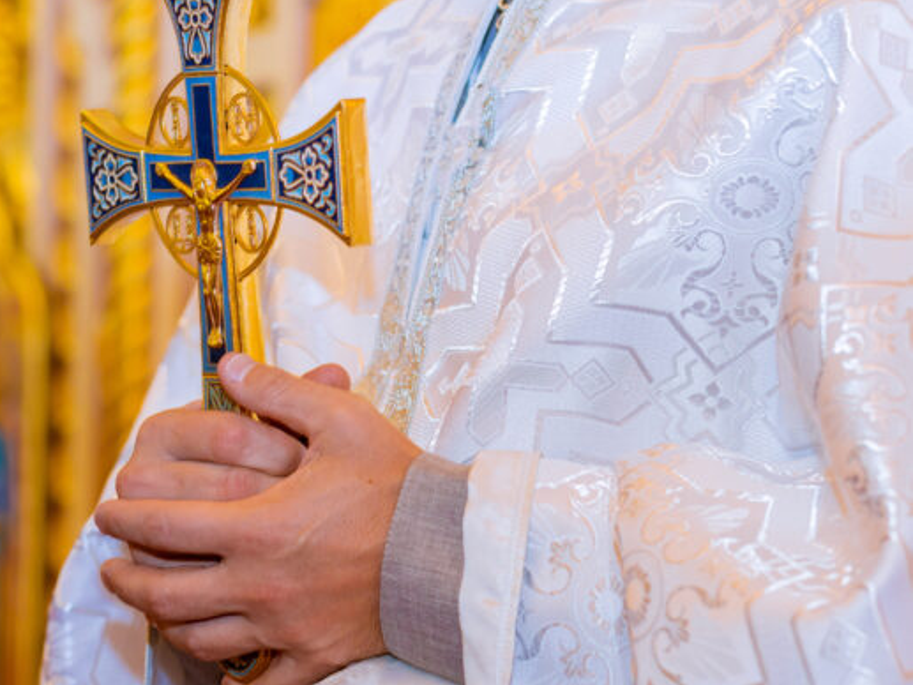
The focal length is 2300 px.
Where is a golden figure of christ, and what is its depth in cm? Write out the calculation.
Pixel: (209, 235)
Opposite edges: (203, 159), (216, 348)
Size in pixels = √((216 - 203)² + (348 - 159)²) = 189 px
Physical size ≈ 6.8 cm
Distance = focal length × physical size / size in pixels = 2300 × 6.8 / 189 = 82.8 cm
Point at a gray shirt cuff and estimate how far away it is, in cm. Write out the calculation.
Pixel: (426, 569)
Opposite edges: (422, 668), (431, 454)
Size in pixels = √((431 - 422)² + (668 - 454)²) = 214 px
Physical size ≈ 7.1 cm
Distance = focal length × physical size / size in pixels = 2300 × 7.1 / 214 = 76.3 cm
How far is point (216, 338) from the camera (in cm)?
81.6
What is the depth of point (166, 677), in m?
0.905
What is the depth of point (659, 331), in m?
0.792
